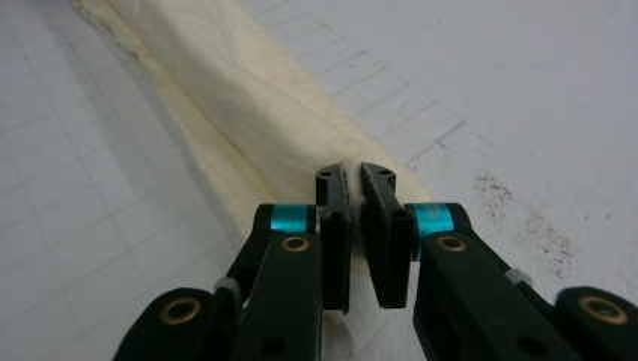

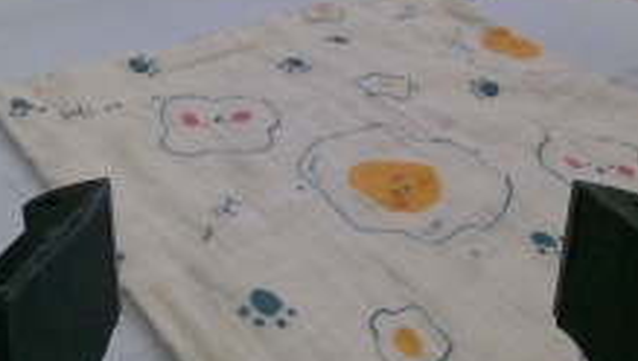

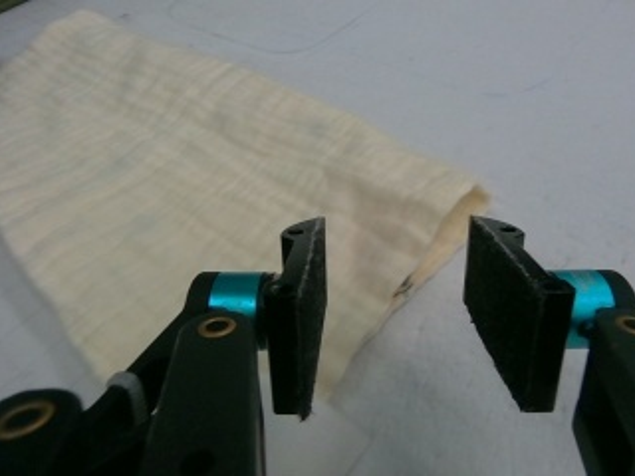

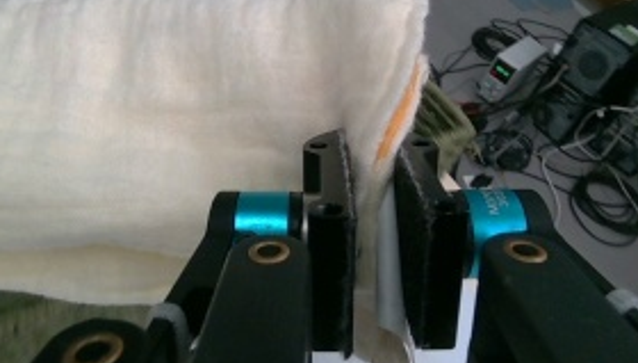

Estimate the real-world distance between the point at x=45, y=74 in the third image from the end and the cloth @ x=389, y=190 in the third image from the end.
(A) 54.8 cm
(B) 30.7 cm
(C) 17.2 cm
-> C
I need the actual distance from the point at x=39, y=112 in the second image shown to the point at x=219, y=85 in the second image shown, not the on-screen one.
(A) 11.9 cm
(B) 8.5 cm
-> B
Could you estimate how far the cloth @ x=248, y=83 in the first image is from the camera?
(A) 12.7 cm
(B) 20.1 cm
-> A
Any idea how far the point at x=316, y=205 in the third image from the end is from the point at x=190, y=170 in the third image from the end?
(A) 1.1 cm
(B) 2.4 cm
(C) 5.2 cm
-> C
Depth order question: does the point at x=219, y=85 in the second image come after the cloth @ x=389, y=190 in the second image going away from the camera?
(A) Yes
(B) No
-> A
